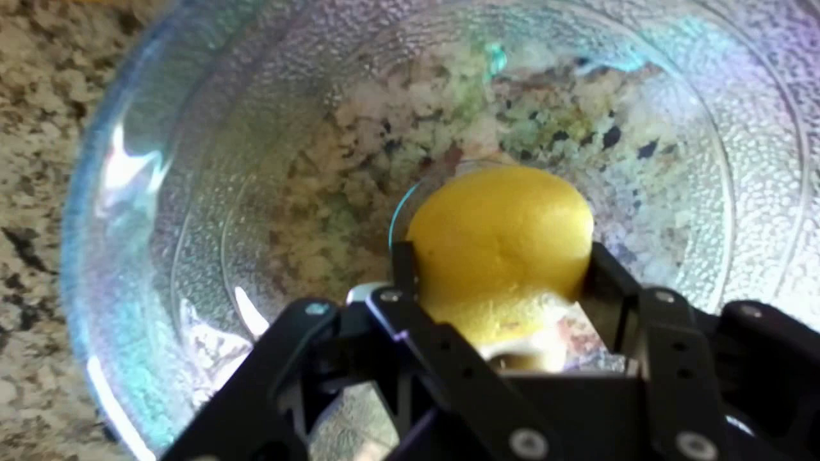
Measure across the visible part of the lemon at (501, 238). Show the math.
Real size ≈ 5.9 cm
Edges: (487, 168), (521, 336)
Size in pixels = √((521 - 487)² + (336 - 168)²) = 171 px
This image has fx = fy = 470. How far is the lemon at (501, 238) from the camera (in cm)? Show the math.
Distance from the camera = focal length · real size / size in pixels = 470 · 5.9 / 171 = 16.2 cm
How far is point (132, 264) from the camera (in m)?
0.155
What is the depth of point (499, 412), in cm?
7.5
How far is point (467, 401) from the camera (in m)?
0.079
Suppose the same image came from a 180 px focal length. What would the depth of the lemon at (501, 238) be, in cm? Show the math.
Distance from the camera = focal length · real size / size in pixels = 180 · 5.9 / 171 = 6.2 cm
